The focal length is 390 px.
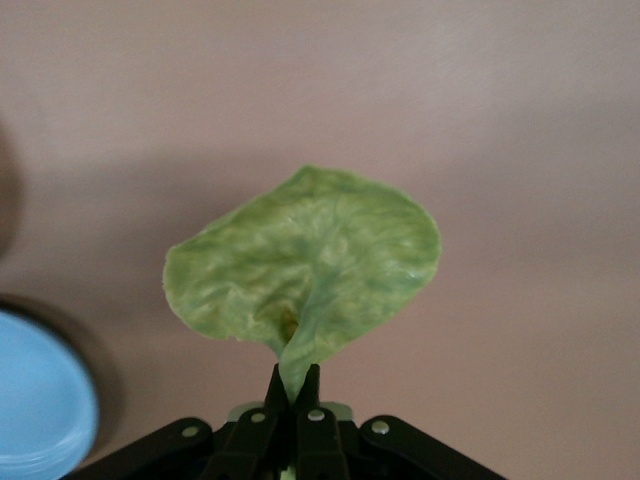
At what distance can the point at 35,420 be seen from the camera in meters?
0.368

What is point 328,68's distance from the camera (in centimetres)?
29.2

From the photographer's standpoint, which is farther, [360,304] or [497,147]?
[497,147]

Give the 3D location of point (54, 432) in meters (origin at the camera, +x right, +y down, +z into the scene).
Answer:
(-0.260, 0.186, 0.373)

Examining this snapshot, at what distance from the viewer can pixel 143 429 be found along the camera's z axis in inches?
15.09

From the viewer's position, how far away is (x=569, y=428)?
403mm

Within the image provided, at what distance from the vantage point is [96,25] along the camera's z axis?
0.909 ft

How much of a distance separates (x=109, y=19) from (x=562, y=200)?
0.384m

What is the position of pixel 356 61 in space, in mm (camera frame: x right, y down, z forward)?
(26, -136, 291)

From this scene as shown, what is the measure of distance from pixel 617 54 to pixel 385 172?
19.8cm

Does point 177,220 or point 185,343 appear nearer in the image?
point 177,220

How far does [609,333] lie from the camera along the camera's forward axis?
14.58 inches

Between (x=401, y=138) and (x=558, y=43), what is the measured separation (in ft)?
0.448

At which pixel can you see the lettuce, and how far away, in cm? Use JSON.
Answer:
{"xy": [305, 275], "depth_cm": 14.8}

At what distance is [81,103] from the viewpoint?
29.2 centimetres

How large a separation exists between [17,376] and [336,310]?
1.194 feet

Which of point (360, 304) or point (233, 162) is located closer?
point (360, 304)

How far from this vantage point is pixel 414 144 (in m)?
0.311
